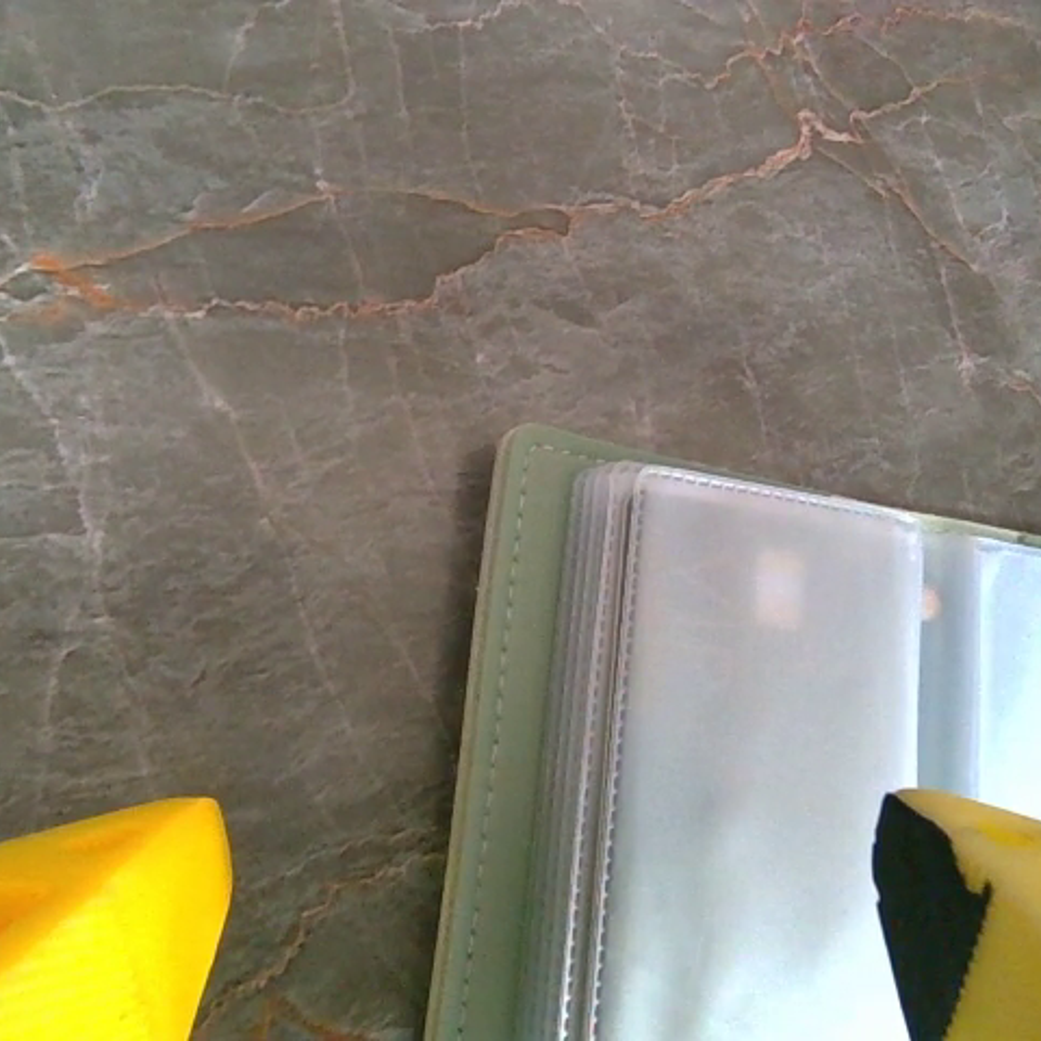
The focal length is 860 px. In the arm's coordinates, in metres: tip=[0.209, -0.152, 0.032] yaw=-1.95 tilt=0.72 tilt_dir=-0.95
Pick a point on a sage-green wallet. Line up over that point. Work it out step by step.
Sage-green wallet: at (473, 1003)
Spot straight below the gripper: (487, 809)
Offset right in the picture ≈ -0.002 m
Offset up in the picture ≈ -0.025 m
Picture right, in the arm's axes = (cos(yaw), sin(yaw)) = (cos(-1.95), sin(-1.95)) = (-0.370, -0.929)
Picture up, in the arm's axes = (-sin(yaw), cos(yaw)) = (0.929, -0.370)
Move = offset right × picture right + offset up × picture up = -0.002 × (-0.370, -0.929) + (-0.025) × (0.929, -0.370) = (-0.022, 0.011) m
Target = tip + move = (0.209, -0.152) + (-0.022, 0.011) = (0.187, -0.141) m
Distance to move = √((-0.022)² + 0.011²) = 0.025 m
Lined up to begin with (within 0.02 m)? 0.025 ≥ 0.02, so no
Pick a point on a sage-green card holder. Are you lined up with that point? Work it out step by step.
Sage-green card holder: at (981, 564)
Spot straight below the gripper: (487, 809)
Offset right in the picture ≈ 0.086 m
Offset up in the picture ≈ 0.032 m
Picture right, in the arm's axes = (cos(yaw), sin(yaw)) = (cos(-1.95), sin(-1.95)) = (-0.370, -0.929)
Picture up, in the arm's axes = (-sin(yaw), cos(yaw)) = (0.929, -0.370)
Move = offset right × picture right + offset up × picture up = 0.086 × (-0.370, -0.929) + 0.032 × (0.929, -0.370) = (-0.002, -0.092) m
Target = tip + move = (0.209, -0.152) + (-0.002, -0.092) = (0.207, -0.244) m
Distance to move = √((-0.002)² + (-0.092)²) = 0.092 m
Lined up (within 0.02 m)? 0.092 ≥ 0.02, so no
